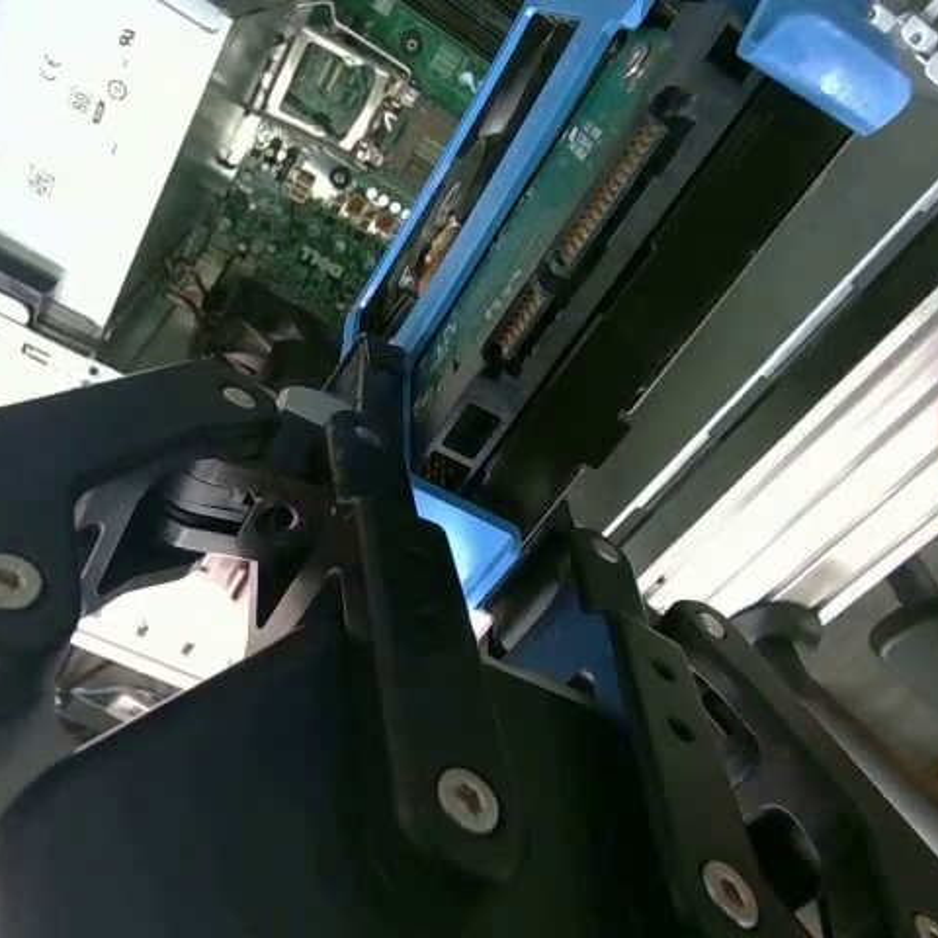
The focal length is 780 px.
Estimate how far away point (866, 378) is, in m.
0.490
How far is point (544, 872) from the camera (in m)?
0.068
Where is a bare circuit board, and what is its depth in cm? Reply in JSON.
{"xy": [583, 176], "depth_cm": 11.5}
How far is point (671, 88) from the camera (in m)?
0.106
